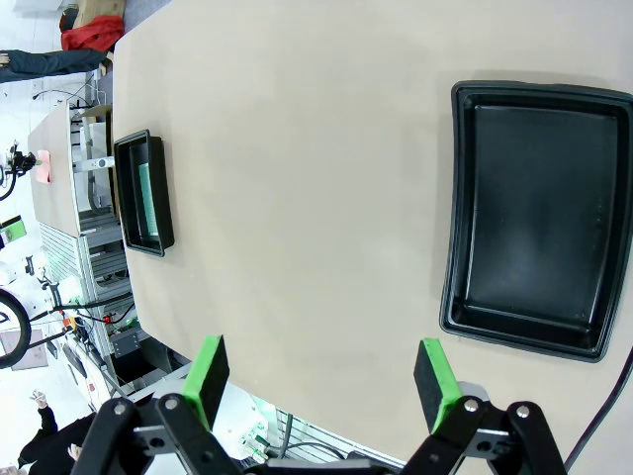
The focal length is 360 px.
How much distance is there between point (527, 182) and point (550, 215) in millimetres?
30

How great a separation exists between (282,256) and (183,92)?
0.268 metres

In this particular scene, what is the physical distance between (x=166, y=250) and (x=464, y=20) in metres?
0.513

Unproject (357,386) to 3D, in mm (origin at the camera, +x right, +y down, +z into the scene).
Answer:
(46, 155, 372)

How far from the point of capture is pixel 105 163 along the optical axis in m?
1.360

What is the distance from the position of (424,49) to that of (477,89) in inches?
2.70

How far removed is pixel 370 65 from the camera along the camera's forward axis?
0.914 feet

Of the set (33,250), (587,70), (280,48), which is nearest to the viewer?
(587,70)

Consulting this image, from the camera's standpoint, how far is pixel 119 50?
1.708 feet

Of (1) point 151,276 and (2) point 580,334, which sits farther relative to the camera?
(1) point 151,276

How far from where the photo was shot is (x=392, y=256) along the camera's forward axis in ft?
1.027

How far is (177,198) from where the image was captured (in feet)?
1.595

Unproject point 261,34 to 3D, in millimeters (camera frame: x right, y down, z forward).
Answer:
(-59, -233, 334)

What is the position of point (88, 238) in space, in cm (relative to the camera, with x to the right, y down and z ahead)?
(-104.1, -3.9, 138.8)

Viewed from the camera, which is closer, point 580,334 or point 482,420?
point 482,420

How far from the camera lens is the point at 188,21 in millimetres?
396

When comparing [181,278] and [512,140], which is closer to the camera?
[512,140]

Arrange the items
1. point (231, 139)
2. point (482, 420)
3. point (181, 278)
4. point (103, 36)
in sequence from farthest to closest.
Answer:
point (103, 36) → point (181, 278) → point (231, 139) → point (482, 420)

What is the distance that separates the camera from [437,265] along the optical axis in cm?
28.9

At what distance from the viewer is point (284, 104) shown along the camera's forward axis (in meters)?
0.341

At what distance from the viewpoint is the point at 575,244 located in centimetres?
21.6

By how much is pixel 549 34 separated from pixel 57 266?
2.220 metres

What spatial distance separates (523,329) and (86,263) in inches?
64.68
